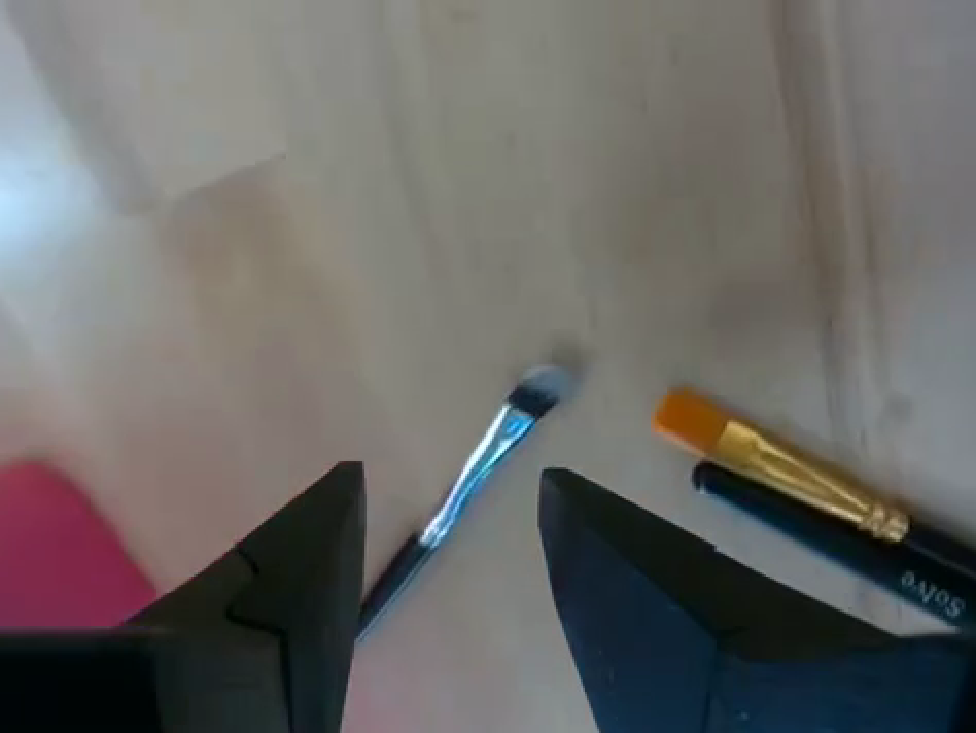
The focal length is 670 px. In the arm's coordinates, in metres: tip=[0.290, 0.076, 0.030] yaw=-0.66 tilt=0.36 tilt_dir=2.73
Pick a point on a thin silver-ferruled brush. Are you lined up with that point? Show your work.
Thin silver-ferruled brush: at (476, 472)
Spot straight below the gripper: (488, 423)
Gap right in the picture ~ -0.002 m
Gap up in the picture ~ -0.012 m
Picture right, in the arm's axes = (cos(yaw), sin(yaw)) = (cos(-0.66), sin(-0.66)) = (0.790, -0.613)
Picture up, in the arm's axes = (-sin(yaw), cos(yaw)) = (0.613, 0.790)
Move = gap right * picture right + gap up * picture up = -0.002 * (0.790, -0.613) + (-0.012) * (0.613, 0.790) = (-0.009, -0.008) m
Target = tip + move = (0.290, 0.076) + (-0.009, -0.008) = (0.281, 0.068) m
Length of the move = sqrt((-0.009)**2 + (-0.008)**2) = 0.012 m
Lined up (within 0.02 m)? 0.012 < 0.02, so yes
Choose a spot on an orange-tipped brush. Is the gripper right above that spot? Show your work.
Orange-tipped brush: at (779, 484)
Spot straight below the gripper: (488, 423)
Gap right in the picture ~ 0.052 m
Gap up in the picture ~ -0.004 m
Picture right, in the arm's axes = (cos(yaw), sin(yaw)) = (cos(-0.66), sin(-0.66)) = (0.790, -0.613)
Picture up, in the arm's axes = (-sin(yaw), cos(yaw)) = (0.613, 0.790)
Move = gap right * picture right + gap up * picture up = 0.052 * (0.790, -0.613) + (-0.004) * (0.613, 0.790) = (0.039, -0.035) m
Target = tip + move = (0.290, 0.076) + (0.039, -0.035) = (0.329, 0.041) m
Length of the move = sqrt(0.039**2 + (-0.035)**2) = 0.052 m
Lined up (within 0.02 m)? 0.052 >= 0.02, so no
